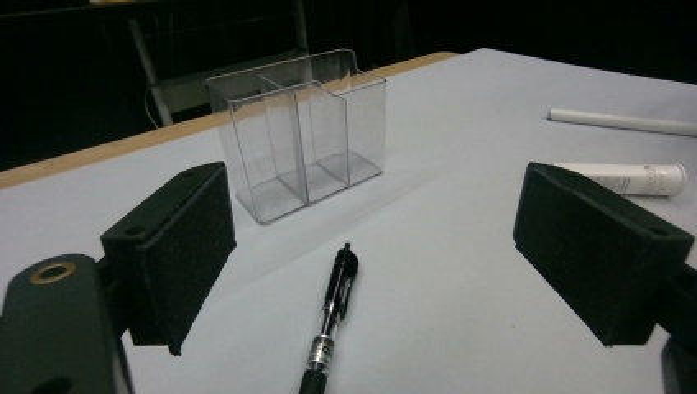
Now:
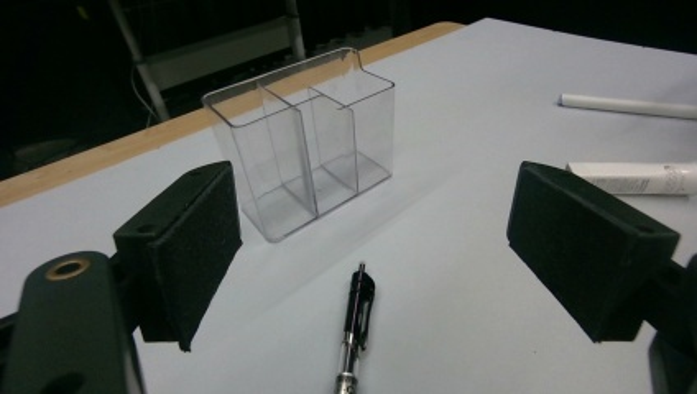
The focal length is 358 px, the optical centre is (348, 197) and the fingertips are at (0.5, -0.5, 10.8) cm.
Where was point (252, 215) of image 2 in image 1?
[245, 201]
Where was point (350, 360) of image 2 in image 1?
[329, 325]
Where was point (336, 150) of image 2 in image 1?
[329, 150]
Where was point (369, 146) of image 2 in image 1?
[361, 146]
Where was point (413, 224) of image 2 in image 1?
[401, 213]
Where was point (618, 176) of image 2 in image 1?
[601, 174]
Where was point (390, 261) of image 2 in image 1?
[376, 245]
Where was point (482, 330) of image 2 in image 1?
[463, 306]
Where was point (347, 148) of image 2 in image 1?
[340, 148]
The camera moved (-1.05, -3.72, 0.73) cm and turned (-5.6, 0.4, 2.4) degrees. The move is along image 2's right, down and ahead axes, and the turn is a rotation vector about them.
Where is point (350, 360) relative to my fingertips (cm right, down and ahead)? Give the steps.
Same point in image 1: (329, 325)
Lens distortion: small
Without the rotation = (329, 325) rotated by (5.6, -0.4, -2.4) degrees = (332, 288)
Shift in y = 288 - 360 = -72 px
Pixels from centre = 288 - 197 = 91 px
Depth = (focal length · move down - pixels from centre · move ahead) / shift = (358 · (-3.72) - 91 · 0.73) / (-72) = (-1331.76 - 66.43) / (-72) = -1398.19 / (-72) = 19.4 cm
Right of the camera = (x - centre x) · depth / focal length = (350 - 348) · 19.4 / 358 = 0.1 cm
Down from the camera = (y - centre y) · depth / focal length = (360 - 197) · 19.4 / 358 = 8.8 cm
Offset = (right, down, depth) - fingertips = (0.1, 8.8, 19.4) - (0.5, -0.5, 10.8) = (-0.4, 9.3, 8.6) cm
Would closing now pinch that exact spot? no
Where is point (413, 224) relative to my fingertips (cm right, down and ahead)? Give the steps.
Same point in image 1: (401, 213)
Lens distortion: small
Without the rotation = (401, 213) rotated by (5.6, -0.4, -2.4) degrees = (398, 176)
Shift in y = 176 - 224 = -48 px
Pixels from centre = 176 - 197 = -21 px
Depth = (focal length · move down - pixels from centre · move ahead) / shift = (358 · (-3.72) - (-21) · 0.73) / (-48) = (-1331.76 - (-15.33)) / (-48) = -1316.43 / (-48) = 27.4 cm
Right of the camera = (x - centre x) · depth / focal length = (413 - 348) · 27.4 / 358 = 5.0 cm
Down from the camera = (y - centre y) · depth / focal length = (224 - 197) · 27.4 / 358 = 2.1 cm
Offset = (right, down, depth) - fingertips = (5.0, 2.1, 27.4) - (0.5, -0.5, 10.8) = (4.5, 2.6, 16.6) cm
Would closing now pinch that exact spot? no
